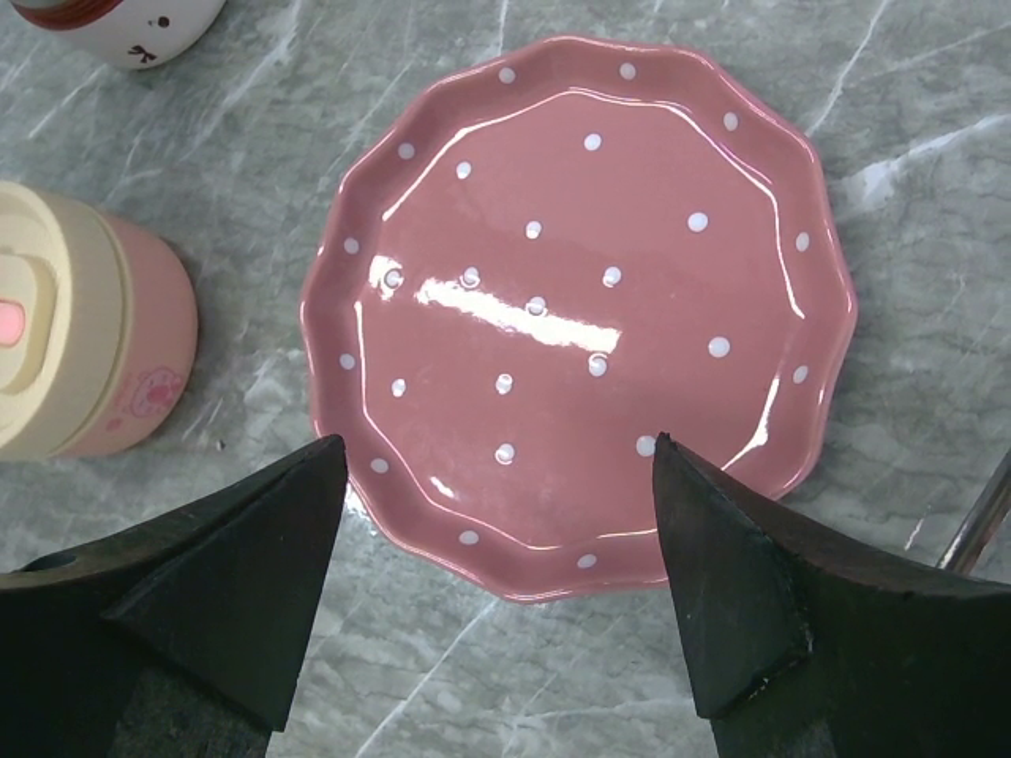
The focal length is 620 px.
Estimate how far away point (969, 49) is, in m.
0.20
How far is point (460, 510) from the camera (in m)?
0.23
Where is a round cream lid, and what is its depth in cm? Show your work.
Location: (60, 280)
Endpoints: (62, 198), (62, 442)
Apparent size = 442 − 198 = 244 px
Real size ≈ 9.9 cm
Depth = focal length × real size / apparent size = 620 × 9.9 / 244 = 25.2 cm
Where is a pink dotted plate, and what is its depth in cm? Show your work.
Location: (580, 259)
Endpoints: (540, 44), (616, 588)
Apparent size = √((616 − 540)² + (588 − 44)²) = 549 px
Real size ≈ 19.0 cm
Depth = focal length × real size / apparent size = 620 × 19.0 / 549 = 21.5 cm
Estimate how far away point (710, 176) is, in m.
0.21
